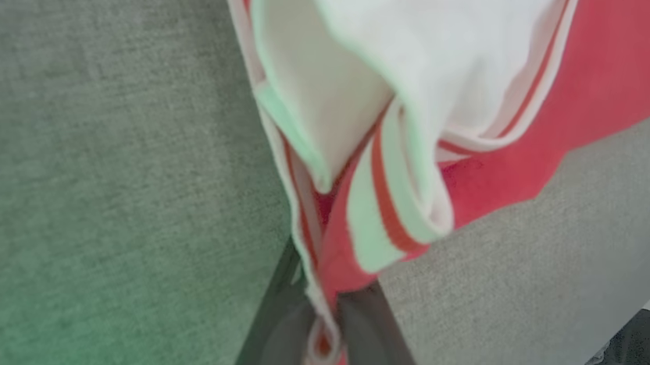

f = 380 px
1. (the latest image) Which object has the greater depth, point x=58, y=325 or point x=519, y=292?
point x=519, y=292
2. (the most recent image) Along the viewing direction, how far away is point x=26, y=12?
0.085 meters
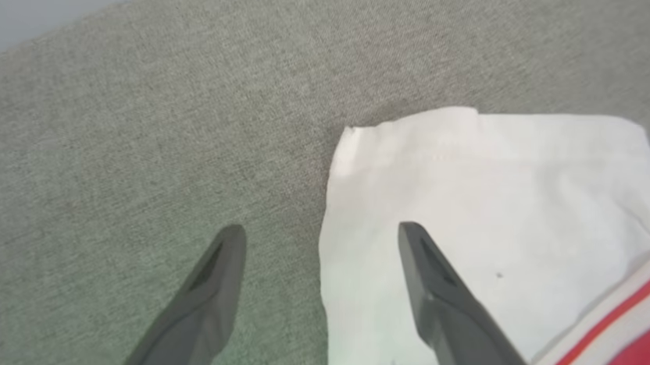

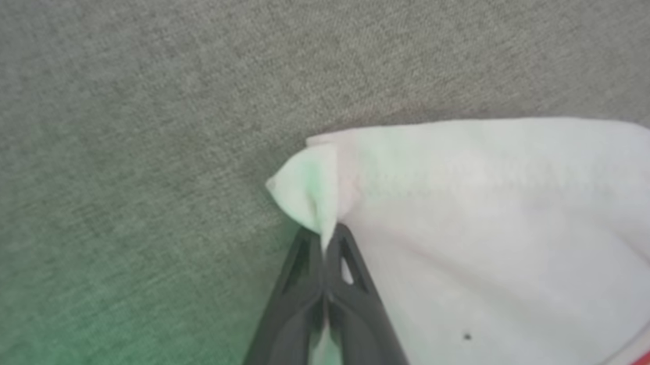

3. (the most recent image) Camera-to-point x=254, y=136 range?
0.106 meters
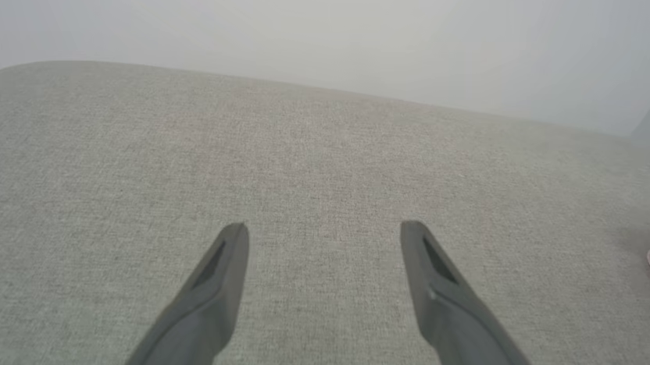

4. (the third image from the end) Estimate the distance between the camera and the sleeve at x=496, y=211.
0.173 meters
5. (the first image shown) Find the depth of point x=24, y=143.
0.088 meters
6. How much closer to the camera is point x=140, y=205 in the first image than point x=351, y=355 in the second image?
0.056 meters
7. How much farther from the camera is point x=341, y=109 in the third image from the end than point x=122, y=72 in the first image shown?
0.089 meters
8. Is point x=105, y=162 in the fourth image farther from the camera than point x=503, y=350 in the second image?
yes
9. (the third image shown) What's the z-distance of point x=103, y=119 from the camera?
0.098 meters
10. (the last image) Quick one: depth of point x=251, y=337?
0.185 meters
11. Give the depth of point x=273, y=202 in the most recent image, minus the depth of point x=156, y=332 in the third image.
0.157 meters
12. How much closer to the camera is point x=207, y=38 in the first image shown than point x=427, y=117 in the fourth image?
0.298 meters
